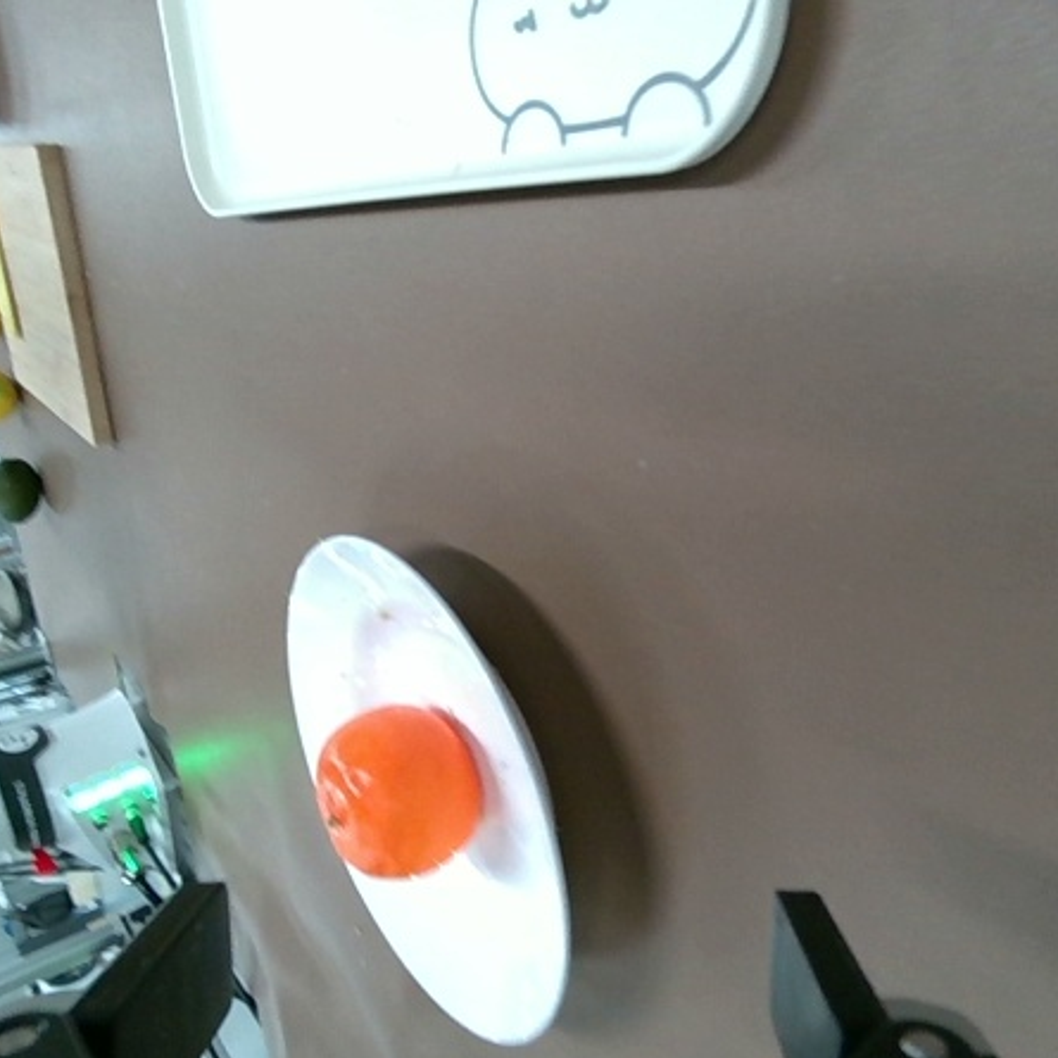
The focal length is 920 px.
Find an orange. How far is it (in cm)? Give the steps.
Position in the image: (398, 790)
Endpoints: (381, 706), (423, 874)
Size in the image = sqrt((423 - 381)**2 + (874 - 706)**2) = 173 px
Real size ~ 7.4 cm
Depth = focal length * real size / size in the image = 920 * 7.4 / 173 = 39.4 cm
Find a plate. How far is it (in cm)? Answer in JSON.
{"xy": [493, 940], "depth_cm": 40.3}
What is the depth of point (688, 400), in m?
0.258
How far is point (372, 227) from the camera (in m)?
0.365
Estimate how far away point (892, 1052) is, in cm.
10.4
